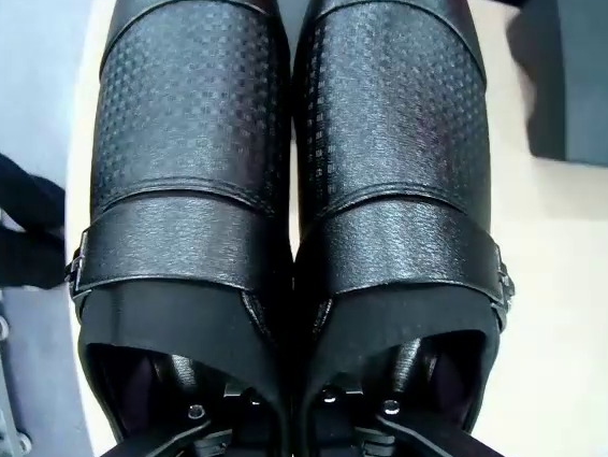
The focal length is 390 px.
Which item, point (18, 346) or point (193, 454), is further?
point (18, 346)

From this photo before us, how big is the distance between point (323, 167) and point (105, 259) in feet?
0.241

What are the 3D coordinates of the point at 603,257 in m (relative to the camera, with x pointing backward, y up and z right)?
(-0.377, -0.031, 0.366)

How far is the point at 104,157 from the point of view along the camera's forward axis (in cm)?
11.7

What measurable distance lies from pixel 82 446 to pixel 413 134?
1.662 meters

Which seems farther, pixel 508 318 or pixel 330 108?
pixel 508 318

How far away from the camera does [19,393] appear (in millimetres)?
1172

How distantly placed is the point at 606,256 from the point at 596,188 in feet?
0.275

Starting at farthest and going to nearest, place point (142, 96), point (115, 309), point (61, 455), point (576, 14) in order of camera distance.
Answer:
point (61, 455) → point (576, 14) → point (142, 96) → point (115, 309)

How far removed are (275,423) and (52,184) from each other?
1313mm

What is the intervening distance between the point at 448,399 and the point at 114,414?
0.117 metres

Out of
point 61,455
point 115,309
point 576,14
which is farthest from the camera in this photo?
point 61,455

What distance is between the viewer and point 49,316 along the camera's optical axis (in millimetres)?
1206

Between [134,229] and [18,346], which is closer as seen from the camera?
[134,229]

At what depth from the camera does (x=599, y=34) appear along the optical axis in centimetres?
29.0

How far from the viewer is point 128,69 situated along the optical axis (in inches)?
4.68

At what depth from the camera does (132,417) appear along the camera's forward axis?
115mm

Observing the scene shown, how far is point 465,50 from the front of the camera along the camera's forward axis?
0.128 meters

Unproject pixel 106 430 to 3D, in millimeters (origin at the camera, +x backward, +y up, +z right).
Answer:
(-342, -216, -212)

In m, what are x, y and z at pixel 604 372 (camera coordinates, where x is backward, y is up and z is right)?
(-0.370, -0.180, 0.389)

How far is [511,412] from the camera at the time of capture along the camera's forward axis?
36.2 centimetres

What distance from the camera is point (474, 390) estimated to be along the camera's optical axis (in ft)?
0.394

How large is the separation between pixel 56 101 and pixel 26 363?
1015 millimetres
